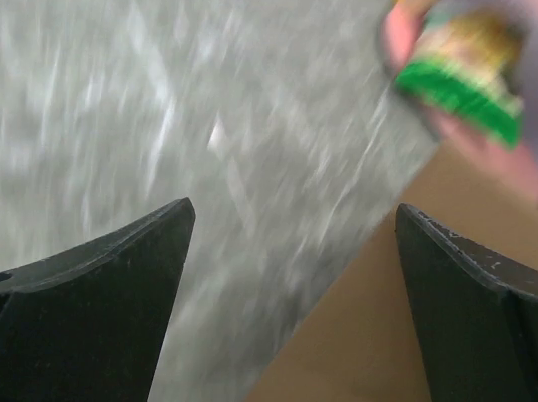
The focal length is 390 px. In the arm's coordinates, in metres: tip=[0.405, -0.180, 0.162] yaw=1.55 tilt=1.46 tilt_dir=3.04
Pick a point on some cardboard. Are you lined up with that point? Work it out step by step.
Cardboard: at (353, 352)
Spot straight below the gripper: (165, 288)
Gap right in the image ≈ 0.045 m
Gap up in the image ≈ -0.045 m
Image right, in the arm's axes = (cos(yaw), sin(yaw)) = (cos(1.55), sin(1.55)) = (0.021, 1.000)
Image up, in the arm's axes = (-sin(yaw), cos(yaw)) = (-1.000, 0.021)
Move = gap right * image right + gap up * image up = 0.045 * (0.021, 1.000) + (-0.045) * (-1.000, 0.021) = (0.046, 0.044) m
Target = tip + move = (0.405, -0.180) + (0.046, 0.044) = (0.451, -0.136) m
Length of the move = sqrt(0.046^2 + 0.044^2) = 0.064 m
Lined up (within 0.02 m)? 0.064 >= 0.02, so no
